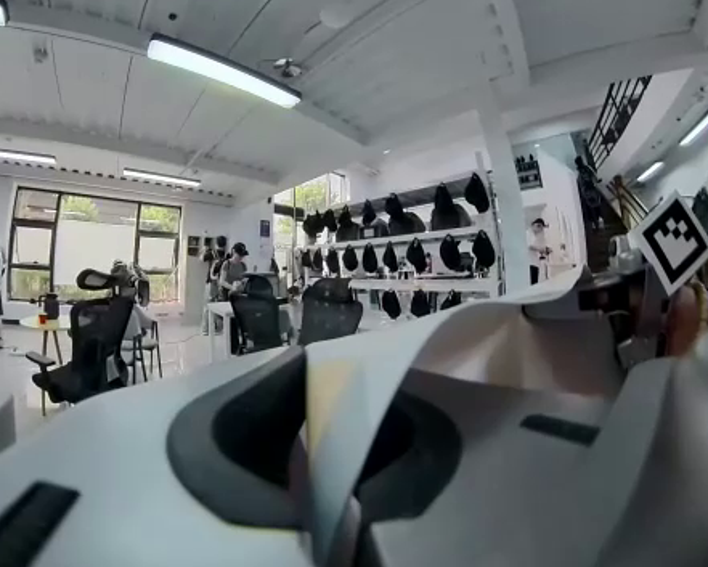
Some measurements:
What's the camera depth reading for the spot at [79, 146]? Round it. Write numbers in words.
One hundred forty-two centimetres

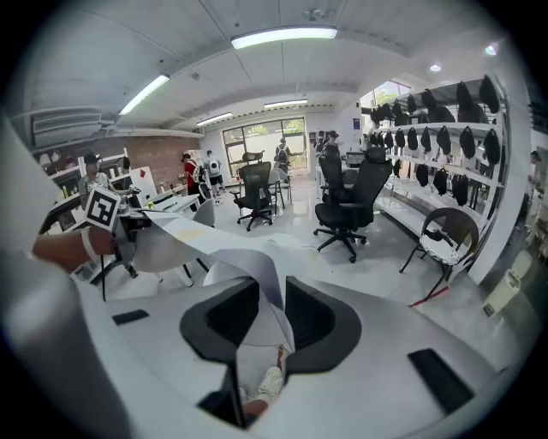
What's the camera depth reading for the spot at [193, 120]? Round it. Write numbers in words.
Three hundred twenty-nine centimetres

